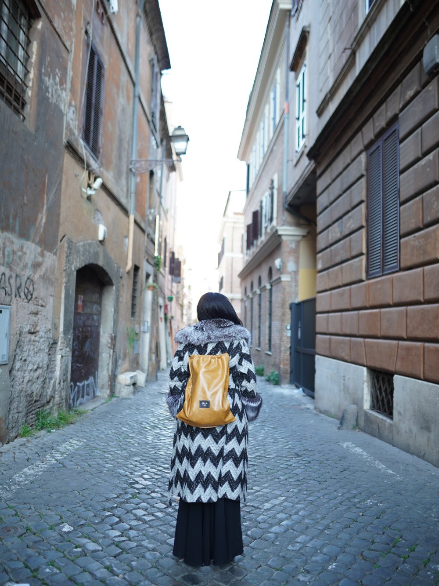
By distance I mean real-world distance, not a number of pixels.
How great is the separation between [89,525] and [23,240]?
3516 mm

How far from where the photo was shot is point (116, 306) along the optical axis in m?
10.7

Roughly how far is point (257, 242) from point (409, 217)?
575 inches

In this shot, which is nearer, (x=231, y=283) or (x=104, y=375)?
(x=104, y=375)

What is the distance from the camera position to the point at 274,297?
54.2 feet

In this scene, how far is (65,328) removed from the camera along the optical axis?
23.9 feet

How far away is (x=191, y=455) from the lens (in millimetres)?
2979

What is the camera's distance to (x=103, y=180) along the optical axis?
30.7 ft

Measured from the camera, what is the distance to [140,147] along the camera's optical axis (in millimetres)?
13547

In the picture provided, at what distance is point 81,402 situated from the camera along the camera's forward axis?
8.96m

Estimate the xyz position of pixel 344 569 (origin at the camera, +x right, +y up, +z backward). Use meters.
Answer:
(0.73, -1.61, -2.92)

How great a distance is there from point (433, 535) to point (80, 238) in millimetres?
6442

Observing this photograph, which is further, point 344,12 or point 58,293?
point 344,12

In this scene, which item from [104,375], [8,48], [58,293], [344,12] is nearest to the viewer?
[8,48]

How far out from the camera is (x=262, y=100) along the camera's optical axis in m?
21.1

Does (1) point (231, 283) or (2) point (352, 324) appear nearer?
(2) point (352, 324)

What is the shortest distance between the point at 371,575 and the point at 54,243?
557cm

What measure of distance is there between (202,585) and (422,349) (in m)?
3.70

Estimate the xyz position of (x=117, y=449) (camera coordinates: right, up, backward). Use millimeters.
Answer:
(-1179, -1807, -5828)

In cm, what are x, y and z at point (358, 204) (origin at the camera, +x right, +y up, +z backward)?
(216, 137, -778)

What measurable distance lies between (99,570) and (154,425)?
15.4ft

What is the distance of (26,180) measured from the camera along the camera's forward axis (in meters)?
5.89

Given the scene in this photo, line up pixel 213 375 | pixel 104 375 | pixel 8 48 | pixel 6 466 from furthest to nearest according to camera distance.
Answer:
pixel 104 375, pixel 8 48, pixel 6 466, pixel 213 375
